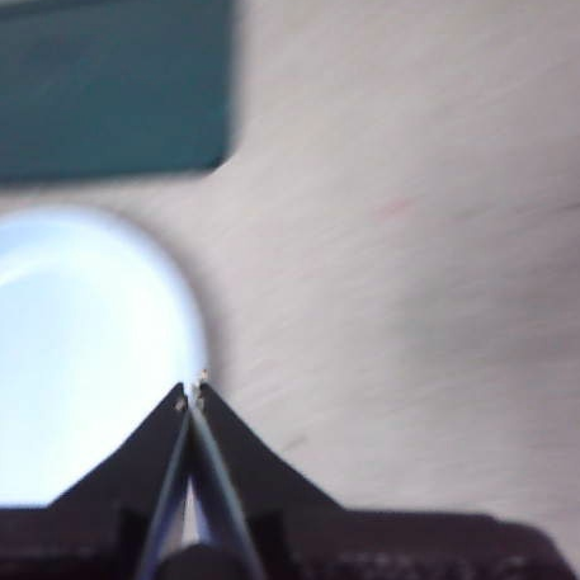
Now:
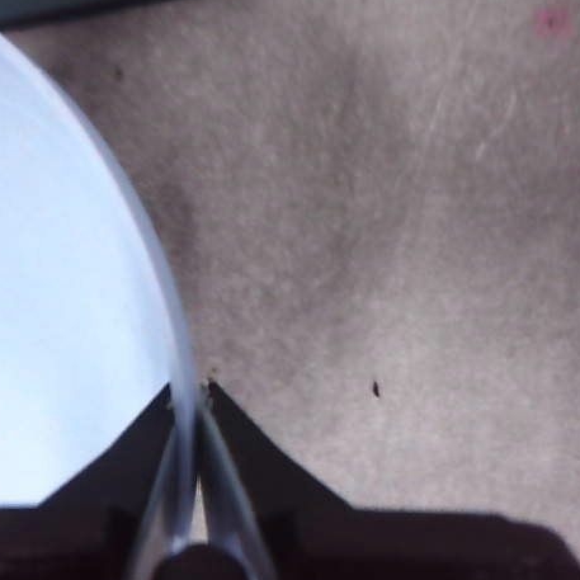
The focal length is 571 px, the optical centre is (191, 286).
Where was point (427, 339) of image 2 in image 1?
[325, 407]
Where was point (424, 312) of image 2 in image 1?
[323, 388]
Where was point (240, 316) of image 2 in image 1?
hidden
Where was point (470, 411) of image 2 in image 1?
[356, 460]
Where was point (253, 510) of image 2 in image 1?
on the gripper
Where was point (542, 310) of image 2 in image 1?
[400, 386]
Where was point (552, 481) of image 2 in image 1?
hidden
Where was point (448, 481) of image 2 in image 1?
hidden
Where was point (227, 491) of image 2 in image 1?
on the gripper
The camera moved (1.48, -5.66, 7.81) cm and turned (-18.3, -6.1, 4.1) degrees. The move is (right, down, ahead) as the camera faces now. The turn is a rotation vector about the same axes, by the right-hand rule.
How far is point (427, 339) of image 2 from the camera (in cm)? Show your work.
Match in image 1: (325, 407)
Lens distortion: small
Corrected for the turn = (325, 407) rotated by (18.3, 6.1, -4.1) degrees = (391, 211)
Parallax in y = 211 - 339 = -128 px
Pixels from centre = 211 - 286 = -75 px
Depth = (focal length · move down - pixels from centre · move ahead) / parallax = (571 · (-5.66) - (-75) · 7.81) / (-128) = (-3231.86 - (-585.75)) / (-128) = -2646.11 / (-128) = 20.7 cm
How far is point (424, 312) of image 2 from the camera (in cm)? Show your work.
Match in image 1: (323, 388)
Lens distortion: small
Corrected for the turn = (323, 388) rotated by (18.3, 6.1, -4.1) degrees = (389, 192)
Parallax in y = 192 - 312 = -120 px
Pixels from centre = 192 - 286 = -94 px
Depth = (focal length · move down - pixels from centre · move ahead) / parallax = (571 · (-5.66) - (-94) · 7.81) / (-120) = (-3231.86 - (-734.14)) / (-120) = -2497.72 / (-120) = 20.8 cm
